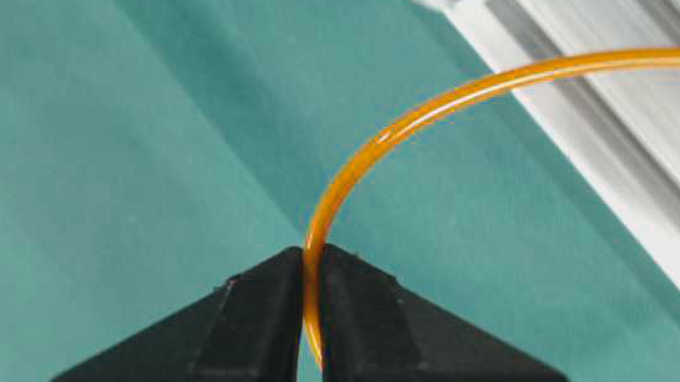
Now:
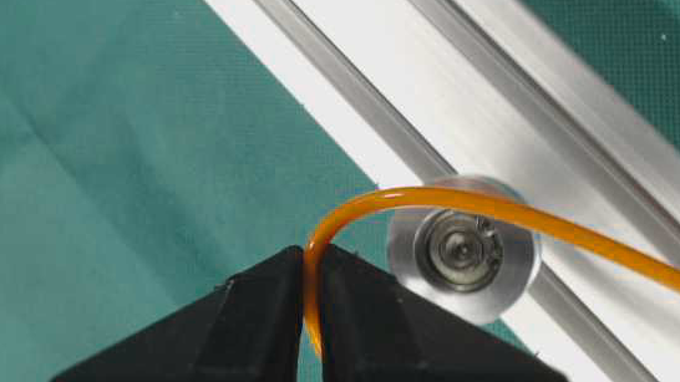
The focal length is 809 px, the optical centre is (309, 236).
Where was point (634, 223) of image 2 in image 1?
out of view
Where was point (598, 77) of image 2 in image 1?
out of view
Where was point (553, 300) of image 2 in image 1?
[515, 32]
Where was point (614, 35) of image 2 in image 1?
out of view
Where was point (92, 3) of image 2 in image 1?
out of view
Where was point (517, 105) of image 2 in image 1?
out of view
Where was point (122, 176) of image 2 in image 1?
out of view
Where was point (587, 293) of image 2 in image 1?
[545, 23]
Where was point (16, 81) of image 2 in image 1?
out of view
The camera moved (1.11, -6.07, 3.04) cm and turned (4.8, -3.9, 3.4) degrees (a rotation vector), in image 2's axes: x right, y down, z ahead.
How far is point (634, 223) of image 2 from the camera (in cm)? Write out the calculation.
Match in image 1: out of view, so can't triangulate
Estimated depth: about 19.6 cm
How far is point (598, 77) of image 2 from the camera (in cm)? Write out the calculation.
Match in image 1: out of view, so can't triangulate
Estimated depth: about 19.5 cm
